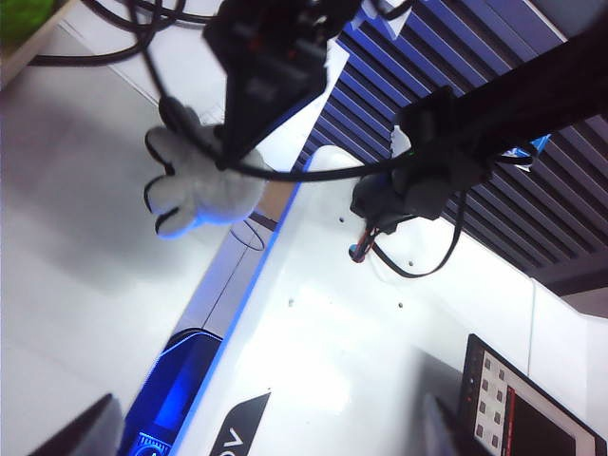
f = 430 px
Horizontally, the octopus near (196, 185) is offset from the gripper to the left.
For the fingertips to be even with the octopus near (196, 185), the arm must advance 17.4cm.
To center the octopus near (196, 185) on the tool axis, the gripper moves 6.2cm left and 2.3cm down.
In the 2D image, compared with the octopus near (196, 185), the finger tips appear lower.
